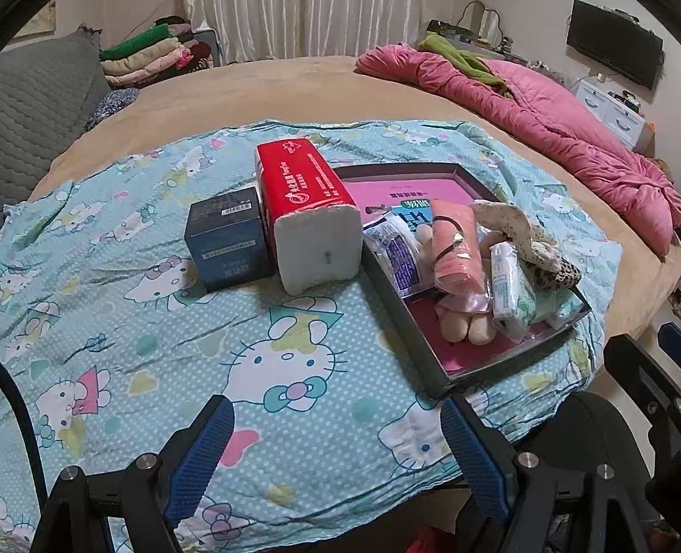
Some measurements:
Q: If I'm looking through this camera, how far away is the surface at column 556, row 355?
A: 47 cm
B: 24 cm
A: B
Q: If I'm looking through this camera, how far away is the surface at column 358, row 449?
A: 19 cm
B: 13 cm
A: A
Q: If I'm looking through this camera, how far away is the surface at column 341, row 235?
A: 52 cm
B: 26 cm
A: B
Q: If I'm looking through this camera, how far away is the surface at column 398, row 219?
A: 30 cm
B: 14 cm
A: A
Q: If I'm looking through this camera, how far away is the surface at column 412, row 378?
A: 23 cm
B: 14 cm
A: A
